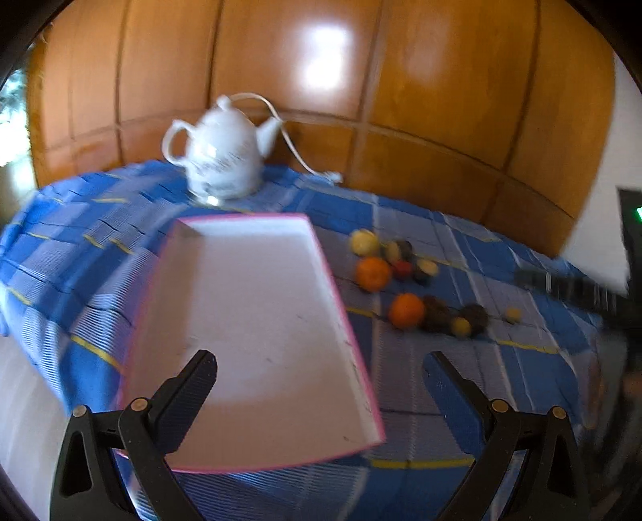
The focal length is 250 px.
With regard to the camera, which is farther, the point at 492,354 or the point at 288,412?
the point at 492,354

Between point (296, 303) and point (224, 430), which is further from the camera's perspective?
point (296, 303)

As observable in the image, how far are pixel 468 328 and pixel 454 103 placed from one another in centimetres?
48.9

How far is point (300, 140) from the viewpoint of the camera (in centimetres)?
51.4

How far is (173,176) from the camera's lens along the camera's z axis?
0.47m

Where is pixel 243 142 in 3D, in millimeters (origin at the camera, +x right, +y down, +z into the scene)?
(-131, -237, 366)

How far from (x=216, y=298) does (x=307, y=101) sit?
0.47 m

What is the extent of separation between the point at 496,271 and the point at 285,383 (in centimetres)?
44.5

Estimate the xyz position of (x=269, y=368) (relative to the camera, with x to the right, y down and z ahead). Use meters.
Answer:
(-0.042, 0.076, 0.198)

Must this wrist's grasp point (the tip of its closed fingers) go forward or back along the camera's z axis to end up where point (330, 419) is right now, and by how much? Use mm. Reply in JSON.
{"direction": "forward", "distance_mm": 40}

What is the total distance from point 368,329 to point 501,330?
214 millimetres

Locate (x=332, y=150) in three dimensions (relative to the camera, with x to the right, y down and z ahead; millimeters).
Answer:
(32, -303, 521)

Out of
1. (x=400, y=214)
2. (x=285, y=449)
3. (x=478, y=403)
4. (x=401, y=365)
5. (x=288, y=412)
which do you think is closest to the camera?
(x=478, y=403)

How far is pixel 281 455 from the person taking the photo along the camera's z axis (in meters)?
0.14

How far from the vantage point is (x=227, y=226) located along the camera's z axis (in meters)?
0.33

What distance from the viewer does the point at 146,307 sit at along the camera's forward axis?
0.642 feet

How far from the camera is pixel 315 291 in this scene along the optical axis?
274 mm

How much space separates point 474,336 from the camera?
26.3 cm

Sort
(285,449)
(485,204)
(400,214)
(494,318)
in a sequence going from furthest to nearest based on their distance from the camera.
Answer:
1. (485,204)
2. (400,214)
3. (494,318)
4. (285,449)

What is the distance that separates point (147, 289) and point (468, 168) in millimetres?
668

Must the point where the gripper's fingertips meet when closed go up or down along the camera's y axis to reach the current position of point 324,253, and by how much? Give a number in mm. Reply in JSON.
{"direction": "up", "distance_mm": 71}

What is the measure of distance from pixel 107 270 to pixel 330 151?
511 mm

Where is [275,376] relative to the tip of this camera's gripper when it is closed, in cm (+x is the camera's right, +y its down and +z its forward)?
(-3.6, 4.7, 6.2)

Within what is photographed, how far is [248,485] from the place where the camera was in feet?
0.41

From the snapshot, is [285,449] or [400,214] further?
[400,214]

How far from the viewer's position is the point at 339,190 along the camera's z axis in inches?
20.69

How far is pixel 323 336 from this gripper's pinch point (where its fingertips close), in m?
0.10
